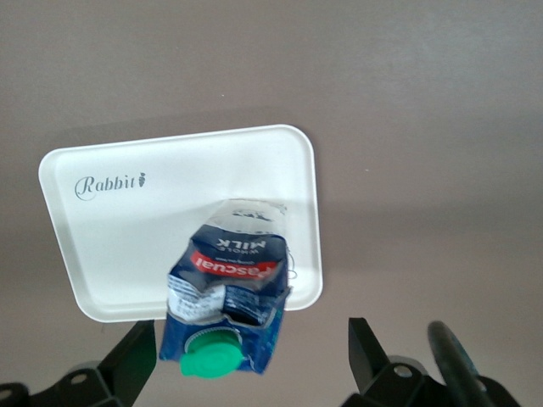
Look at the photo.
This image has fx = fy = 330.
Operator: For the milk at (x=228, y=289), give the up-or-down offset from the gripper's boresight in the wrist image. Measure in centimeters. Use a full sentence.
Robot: Relative to where the jaws point in the wrist view, the milk at (x=228, y=289) is 0.9 centimeters up.
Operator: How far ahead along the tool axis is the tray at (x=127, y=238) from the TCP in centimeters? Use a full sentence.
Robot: Along the tool axis, the tray at (x=127, y=238) sits beyond the tool tip by 22.3 centimeters.
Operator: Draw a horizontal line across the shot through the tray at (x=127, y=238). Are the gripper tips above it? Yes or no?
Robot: No.
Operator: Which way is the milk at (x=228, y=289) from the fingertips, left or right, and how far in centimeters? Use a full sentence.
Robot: Compared with the fingertips, the milk at (x=228, y=289) sits off to the side by 1.4 centimeters to the left.
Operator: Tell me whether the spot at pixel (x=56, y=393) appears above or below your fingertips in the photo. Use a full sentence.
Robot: In the photo, the spot at pixel (x=56, y=393) is below the fingertips.
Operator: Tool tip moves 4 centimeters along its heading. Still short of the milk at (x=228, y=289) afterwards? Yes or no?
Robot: No
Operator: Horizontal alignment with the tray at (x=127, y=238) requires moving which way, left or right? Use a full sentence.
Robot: To reach the tray at (x=127, y=238), the hand has to go left.
